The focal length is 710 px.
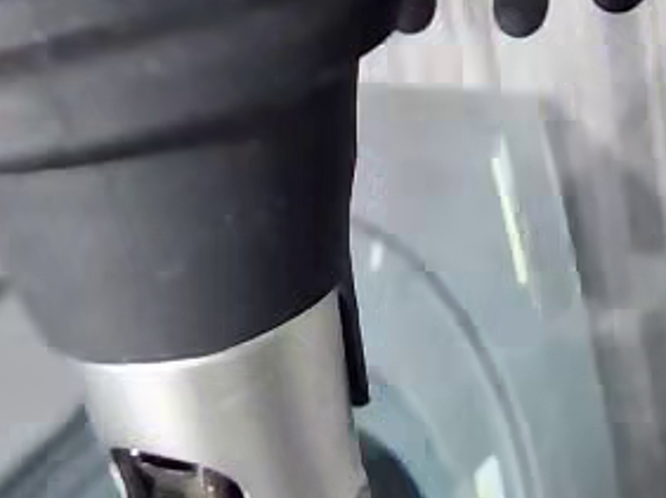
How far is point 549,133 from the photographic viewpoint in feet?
1.92

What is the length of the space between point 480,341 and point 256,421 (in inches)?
14.36

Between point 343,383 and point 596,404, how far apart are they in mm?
551

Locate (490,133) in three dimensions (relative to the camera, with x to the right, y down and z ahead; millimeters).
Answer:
(108, -80, 478)

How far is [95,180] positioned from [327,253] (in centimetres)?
2.2

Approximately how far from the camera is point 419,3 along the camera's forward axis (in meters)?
0.17

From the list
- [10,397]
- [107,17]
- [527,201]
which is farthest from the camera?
[527,201]

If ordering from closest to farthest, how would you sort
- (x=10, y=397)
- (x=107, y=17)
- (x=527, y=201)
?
(x=107, y=17) → (x=10, y=397) → (x=527, y=201)

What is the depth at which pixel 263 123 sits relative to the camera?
0.187ft

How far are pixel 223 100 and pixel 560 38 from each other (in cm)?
57.7

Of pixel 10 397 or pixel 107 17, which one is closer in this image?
pixel 107 17

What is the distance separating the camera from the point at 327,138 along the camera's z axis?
62 mm

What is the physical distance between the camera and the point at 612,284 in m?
0.59

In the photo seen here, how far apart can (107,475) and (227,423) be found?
178 mm

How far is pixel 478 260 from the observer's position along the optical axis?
431 mm

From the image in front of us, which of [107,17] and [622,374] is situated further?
[622,374]

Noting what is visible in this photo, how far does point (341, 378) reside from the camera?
76mm

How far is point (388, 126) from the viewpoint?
1.195 ft

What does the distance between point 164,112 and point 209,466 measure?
0.117 ft

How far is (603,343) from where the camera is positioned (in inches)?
23.75

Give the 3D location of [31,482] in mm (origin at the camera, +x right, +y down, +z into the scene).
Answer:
(-81, 63, 211)

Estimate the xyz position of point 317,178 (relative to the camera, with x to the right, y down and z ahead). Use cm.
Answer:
(-0.1, -0.6, 6.3)
